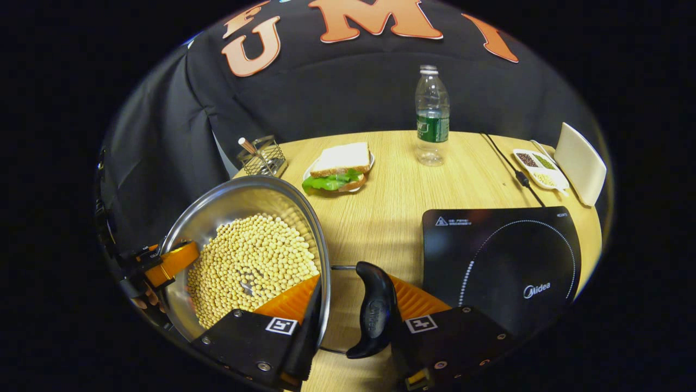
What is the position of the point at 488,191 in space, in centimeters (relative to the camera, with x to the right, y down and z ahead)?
(25.4, -1.8, 25.1)

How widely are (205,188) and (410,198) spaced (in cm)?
82.7

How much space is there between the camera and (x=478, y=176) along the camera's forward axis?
0.283 meters

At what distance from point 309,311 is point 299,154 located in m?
0.496

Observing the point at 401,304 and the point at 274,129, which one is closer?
the point at 401,304

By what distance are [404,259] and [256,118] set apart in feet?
2.495

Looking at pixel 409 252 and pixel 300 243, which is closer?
pixel 300 243

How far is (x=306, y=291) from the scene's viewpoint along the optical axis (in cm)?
10.4

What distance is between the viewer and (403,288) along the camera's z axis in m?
0.105

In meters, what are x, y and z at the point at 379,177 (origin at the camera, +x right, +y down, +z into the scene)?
(0.057, -0.050, 0.342)

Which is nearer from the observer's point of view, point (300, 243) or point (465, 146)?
point (300, 243)

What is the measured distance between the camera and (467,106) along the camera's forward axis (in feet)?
1.291

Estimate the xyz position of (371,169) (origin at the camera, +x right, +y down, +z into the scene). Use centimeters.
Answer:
(4.4, -7.4, 37.0)

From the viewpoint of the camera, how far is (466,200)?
0.252 meters

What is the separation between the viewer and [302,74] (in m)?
0.411

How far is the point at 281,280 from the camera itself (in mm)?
161

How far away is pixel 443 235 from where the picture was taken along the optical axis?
0.163 m

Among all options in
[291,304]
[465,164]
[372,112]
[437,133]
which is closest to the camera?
[291,304]

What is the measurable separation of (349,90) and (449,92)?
0.318 metres

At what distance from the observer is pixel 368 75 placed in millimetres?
397

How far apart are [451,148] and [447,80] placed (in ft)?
0.883

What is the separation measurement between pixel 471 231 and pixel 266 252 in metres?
0.239

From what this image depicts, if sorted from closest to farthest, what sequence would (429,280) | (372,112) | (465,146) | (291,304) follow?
(291,304) → (429,280) → (465,146) → (372,112)
